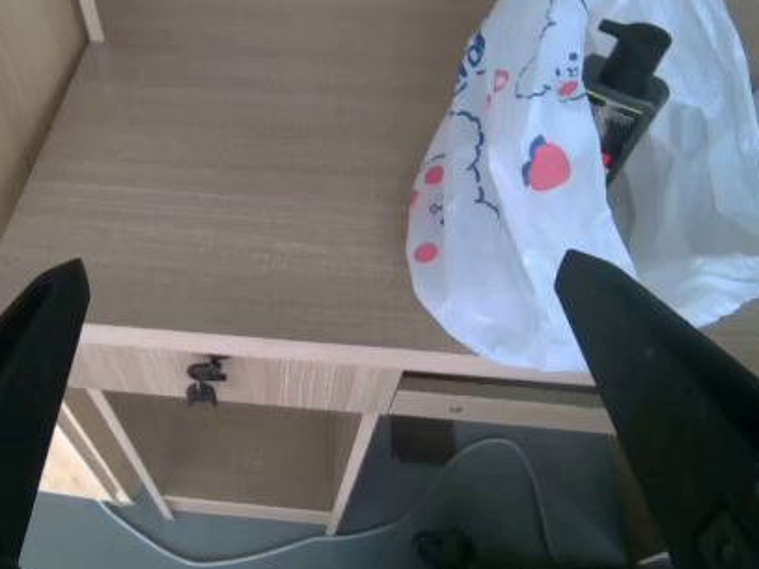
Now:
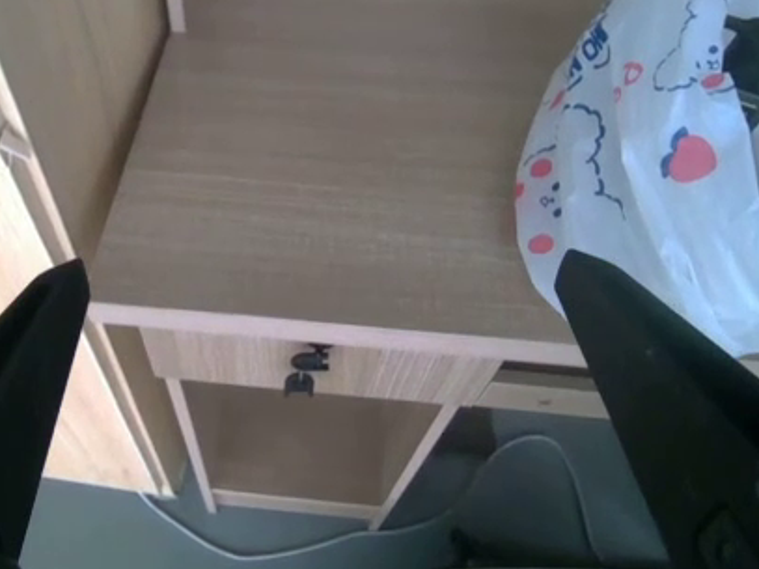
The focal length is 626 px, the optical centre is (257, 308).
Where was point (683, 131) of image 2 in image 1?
[540, 139]
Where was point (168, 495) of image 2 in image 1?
[125, 501]
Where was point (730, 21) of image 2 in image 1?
[608, 26]
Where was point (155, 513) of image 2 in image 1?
[113, 520]
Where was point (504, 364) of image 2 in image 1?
[404, 374]
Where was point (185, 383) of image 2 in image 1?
[107, 393]
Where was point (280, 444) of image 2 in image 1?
[234, 451]
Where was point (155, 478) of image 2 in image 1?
[106, 485]
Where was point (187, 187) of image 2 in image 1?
[88, 198]
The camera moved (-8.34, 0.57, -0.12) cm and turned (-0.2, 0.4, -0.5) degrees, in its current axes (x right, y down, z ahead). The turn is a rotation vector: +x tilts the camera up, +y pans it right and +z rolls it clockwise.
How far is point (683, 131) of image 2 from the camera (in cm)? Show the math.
In image 1: (540, 139)
Lens distortion: small
Corrected for the turn = (540, 139) rotated by (0.2, -0.4, 0.5) degrees = (536, 140)
Parallax in x = 536 − 683 = -147 px
Pixels from centre = 536 − 257 = 279 px
Depth = (focal length × move right − pixels from centre × move ahead) / parallax = (626 × (-8.34) − 279 × (-0.12)) / (-147) = (-5220.84 − (-33.48)) / (-147) = -5187.36 / (-147) = 35.3 cm
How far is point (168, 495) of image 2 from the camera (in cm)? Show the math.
In image 1: (125, 501)
Lens distortion: small
Corrected for the turn = (125, 501) rotated by (0.2, -0.4, 0.5) degrees = (119, 498)
Parallax in x = 119 − 168 = -49 px
Pixels from centre = 119 − 257 = -138 px
Depth = (focal length × move right − pixels from centre × move ahead) / parallax = (626 × (-8.34) − (-138) × (-0.12)) / (-49) = (-5220.84 − 16.56) / (-49) = -5237.4 / (-49) = 106.9 cm
